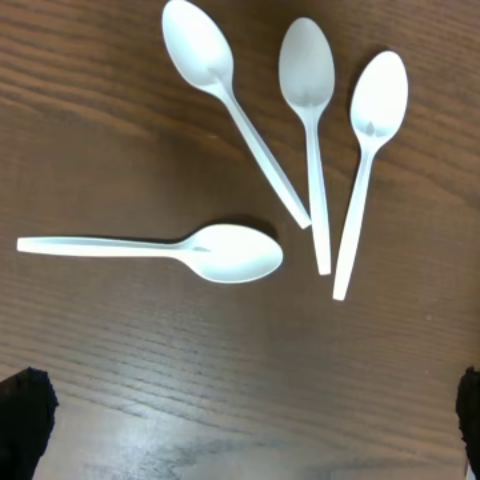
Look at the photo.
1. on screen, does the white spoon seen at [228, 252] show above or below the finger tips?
above
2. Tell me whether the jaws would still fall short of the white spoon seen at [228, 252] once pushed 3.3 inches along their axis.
yes
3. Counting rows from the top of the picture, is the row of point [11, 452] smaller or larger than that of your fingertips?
larger
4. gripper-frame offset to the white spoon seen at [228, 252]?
0.014 meters left, then 0.059 meters down, then 0.178 meters forward
